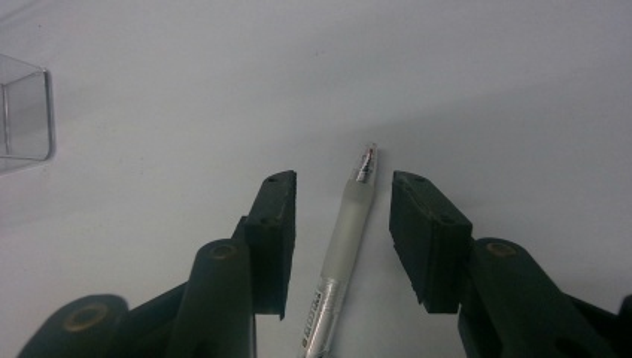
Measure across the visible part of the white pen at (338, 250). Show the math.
Physical span ≈ 1.1 cm
Edge pixels: (329, 248), (354, 255)
Apparent span = sqrt((354 - 329)^2 + (255 - 248)^2) = 26 px
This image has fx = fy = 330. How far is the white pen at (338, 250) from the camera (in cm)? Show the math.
Depth = focal length * physical span / apparent span = 330 * 1.1 / 26 = 14.0 cm
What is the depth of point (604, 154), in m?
0.109
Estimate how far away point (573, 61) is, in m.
0.113
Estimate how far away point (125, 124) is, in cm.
17.9
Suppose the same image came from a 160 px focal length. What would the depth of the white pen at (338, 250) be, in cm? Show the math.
Depth = focal length * physical span / apparent span = 160 * 1.1 / 26 = 6.8 cm
